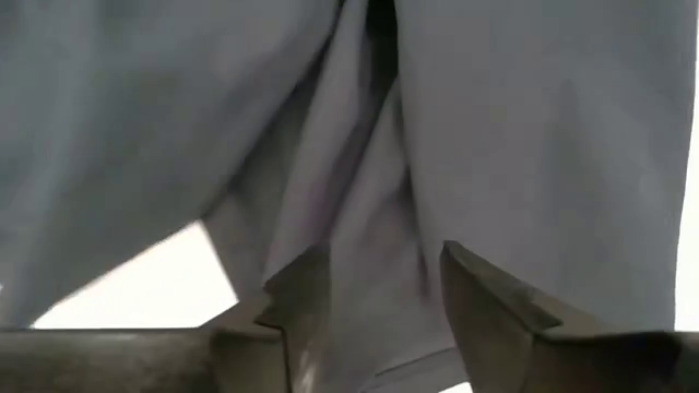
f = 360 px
how far apart the surface at (605, 233) and the surface at (170, 356)
I need it in inches. A rough figure will do. 7 inches
In terms of distance to the camera, which is greater: the surface at (170, 356) or the surface at (566, 157)? The surface at (566, 157)
What's the distance to the surface at (406, 248) from the camera position (inches)? A rough figure will do. 6 inches
What's the distance from my viewpoint to the surface at (605, 233) (inches)? A rough figure will do. 6 inches
Who's closer to the camera, the surface at (96, 104) or the surface at (667, 69)? The surface at (96, 104)
how far away is the surface at (75, 81) from the camera in this shot
I need it in inches. A rough figure will do. 5 inches
